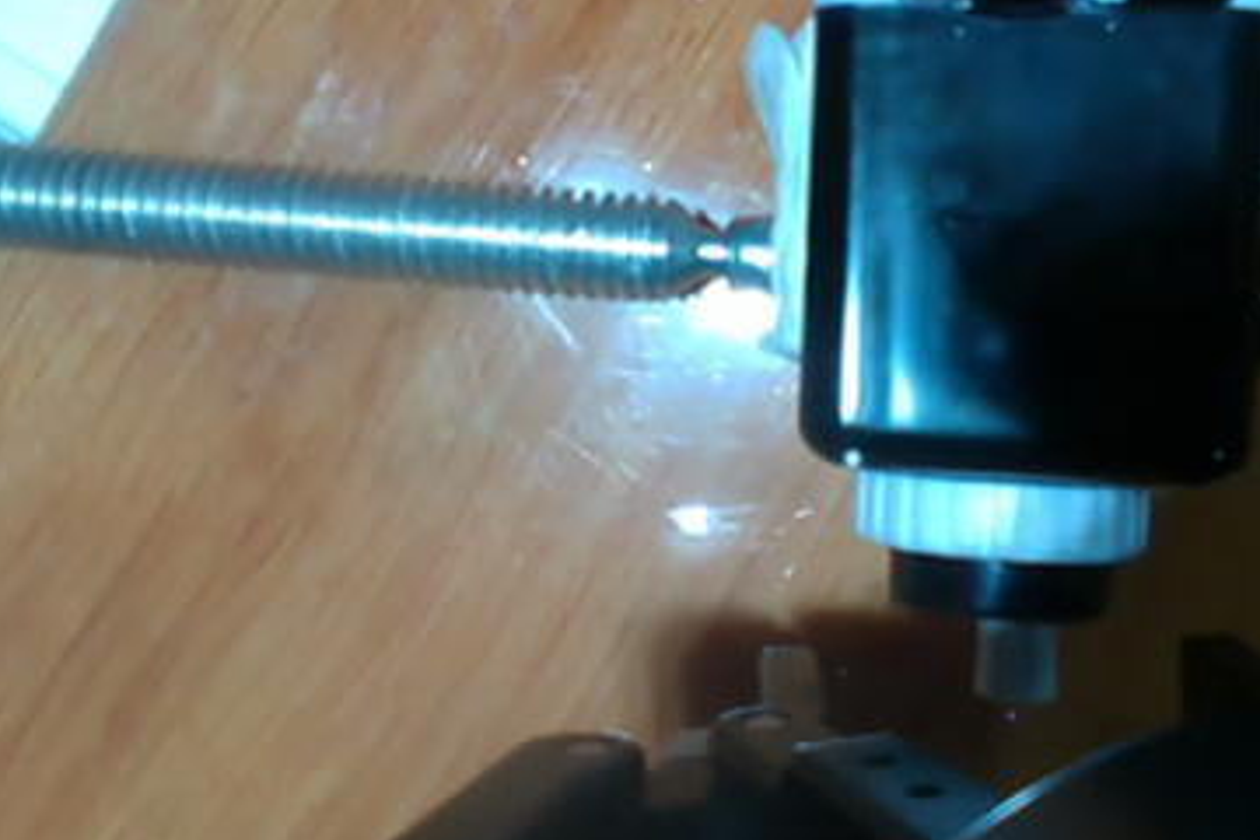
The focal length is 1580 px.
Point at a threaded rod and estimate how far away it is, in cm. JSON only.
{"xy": [187, 208], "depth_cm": 22.1}
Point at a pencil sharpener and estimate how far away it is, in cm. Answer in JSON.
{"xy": [1023, 204], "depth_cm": 15.2}
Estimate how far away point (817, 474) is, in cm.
23.9
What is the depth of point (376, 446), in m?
0.24
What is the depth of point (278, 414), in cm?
24.4
